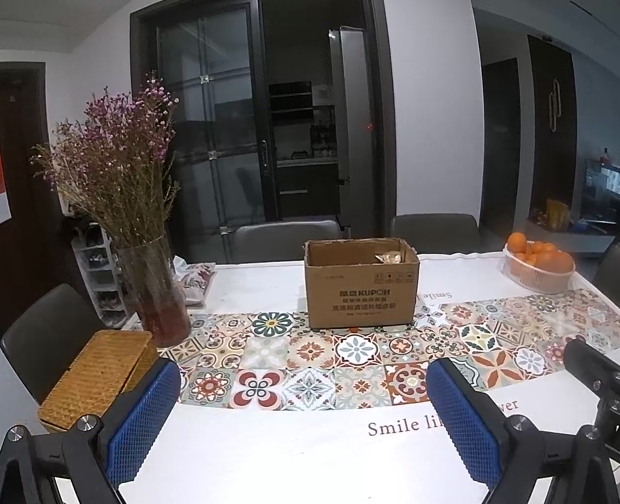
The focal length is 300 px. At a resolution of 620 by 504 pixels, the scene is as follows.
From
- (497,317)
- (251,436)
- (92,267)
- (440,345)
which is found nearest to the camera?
(251,436)

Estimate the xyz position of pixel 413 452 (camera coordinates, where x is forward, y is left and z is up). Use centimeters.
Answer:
(34.1, -15.3, -28.6)

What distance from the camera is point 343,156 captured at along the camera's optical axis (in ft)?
6.13

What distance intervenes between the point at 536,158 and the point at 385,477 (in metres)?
3.15

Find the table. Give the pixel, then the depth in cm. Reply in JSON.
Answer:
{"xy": [306, 469], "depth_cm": 33.4}

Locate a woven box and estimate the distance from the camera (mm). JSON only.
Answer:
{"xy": [97, 377], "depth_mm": 380}

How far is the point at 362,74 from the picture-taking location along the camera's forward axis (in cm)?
164.5

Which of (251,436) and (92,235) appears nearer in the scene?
(251,436)

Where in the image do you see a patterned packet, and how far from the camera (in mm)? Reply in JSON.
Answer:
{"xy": [194, 280], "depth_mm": 786}

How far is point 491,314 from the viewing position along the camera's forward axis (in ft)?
2.05

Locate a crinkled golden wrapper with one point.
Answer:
(386, 257)

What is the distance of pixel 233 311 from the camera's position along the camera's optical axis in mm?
725

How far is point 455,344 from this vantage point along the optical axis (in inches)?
21.50

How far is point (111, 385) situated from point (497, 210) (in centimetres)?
372.4

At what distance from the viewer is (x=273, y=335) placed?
62.9cm

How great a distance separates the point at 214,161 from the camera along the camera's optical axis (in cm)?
175.9

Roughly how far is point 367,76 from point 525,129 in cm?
195.5

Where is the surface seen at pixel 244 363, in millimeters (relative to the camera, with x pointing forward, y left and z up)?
(547, 129, -218)

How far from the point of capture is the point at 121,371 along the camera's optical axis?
0.40 meters

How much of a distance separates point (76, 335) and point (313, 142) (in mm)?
3597

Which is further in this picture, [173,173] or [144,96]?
[173,173]

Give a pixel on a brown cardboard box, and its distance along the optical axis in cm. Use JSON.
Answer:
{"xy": [361, 287], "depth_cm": 58.8}
